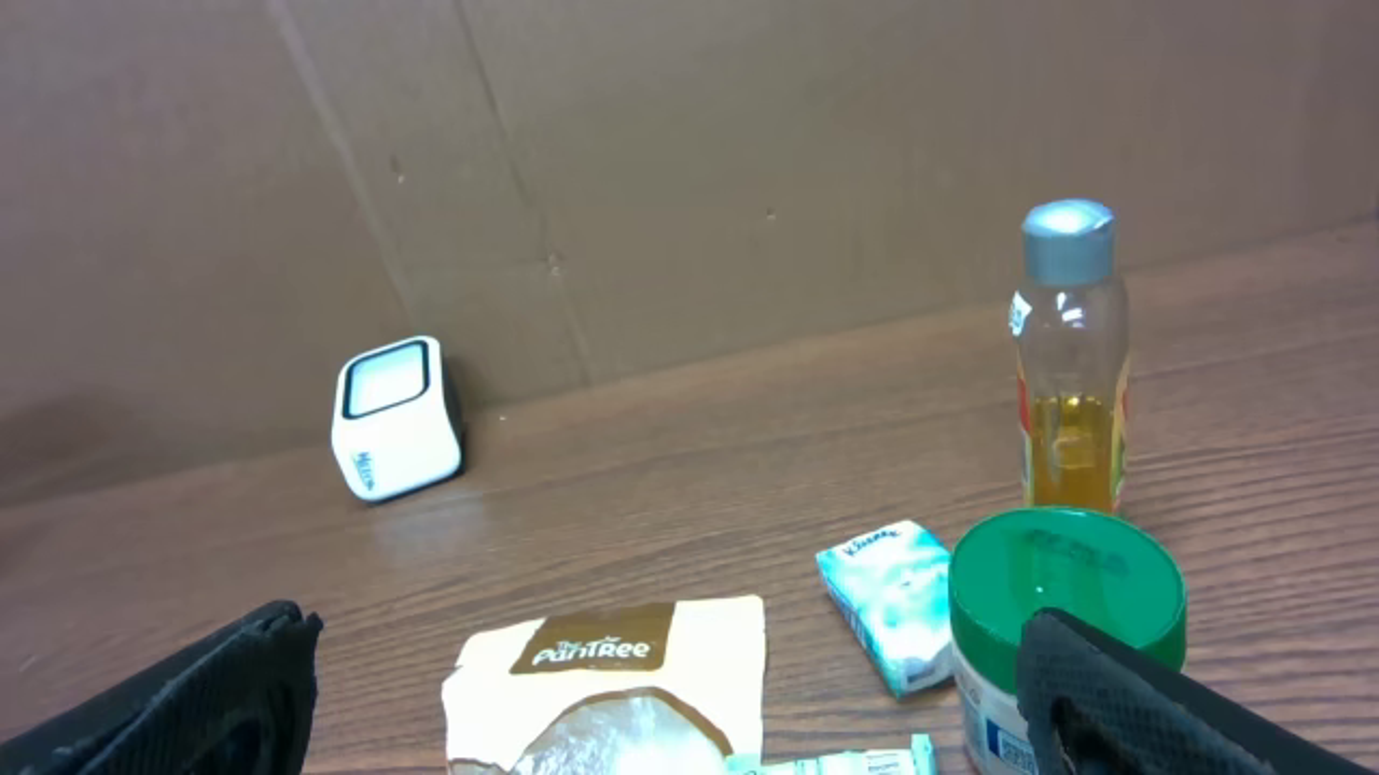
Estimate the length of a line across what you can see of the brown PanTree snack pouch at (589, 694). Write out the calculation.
Real size ≈ 14.1 cm
Edges: (445, 705), (761, 682)
Size in pixels = √((761 - 445)² + (705 - 682)²) = 317 px
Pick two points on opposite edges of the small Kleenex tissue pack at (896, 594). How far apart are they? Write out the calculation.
Real size ≈ 7.5 cm
Edges: (871, 531), (933, 683)
Size in pixels = √((933 - 871)² + (683 - 531)²) = 164 px
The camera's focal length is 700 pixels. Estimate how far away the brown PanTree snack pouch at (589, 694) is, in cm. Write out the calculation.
Depth = focal length × real size / size in pixels = 700 × 14.1 / 317 = 31.1 cm
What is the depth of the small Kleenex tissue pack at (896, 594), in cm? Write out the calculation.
Depth = focal length × real size / size in pixels = 700 × 7.5 / 164 = 32.0 cm
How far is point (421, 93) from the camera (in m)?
0.554
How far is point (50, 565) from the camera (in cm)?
60.9
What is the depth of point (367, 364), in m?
0.593
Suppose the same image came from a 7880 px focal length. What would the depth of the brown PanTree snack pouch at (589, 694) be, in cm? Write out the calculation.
Depth = focal length × real size / size in pixels = 7880 × 14.1 / 317 = 350.5 cm
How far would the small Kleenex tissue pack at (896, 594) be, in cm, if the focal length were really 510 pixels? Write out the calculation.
Depth = focal length × real size / size in pixels = 510 × 7.5 / 164 = 23.3 cm
